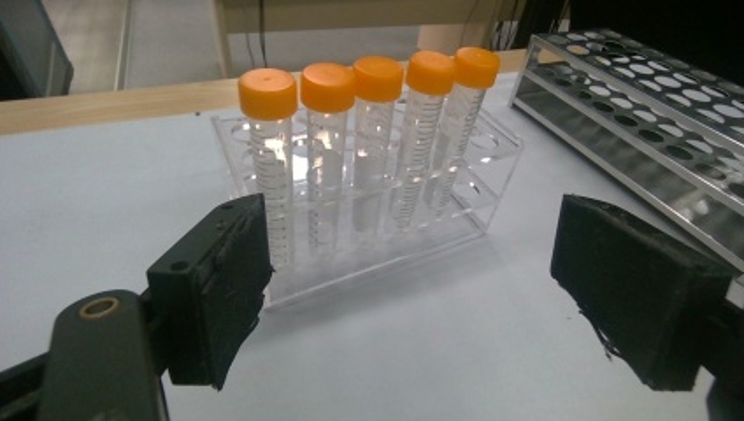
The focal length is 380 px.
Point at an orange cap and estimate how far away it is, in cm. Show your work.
Pixel: (327, 81)
Edges: (300, 87), (355, 87)
Span in the image = 355 − 300 = 55 px
True span ≈ 2.0 cm
Distance from the camera = focal length × true span ÷ span in the image = 380 × 2.0 ÷ 55 = 13.8 cm
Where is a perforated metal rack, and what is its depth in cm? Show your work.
Pixel: (611, 102)
Edges: (618, 179), (699, 68)
Span in the image = √((699 − 618)² + (179 − 68)²) = 137 px
True span ≈ 11.6 cm
Distance from the camera = focal length × true span ÷ span in the image = 380 × 11.6 ÷ 137 = 32.2 cm
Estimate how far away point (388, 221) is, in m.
0.209
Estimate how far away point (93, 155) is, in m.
0.282
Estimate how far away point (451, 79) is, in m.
0.161
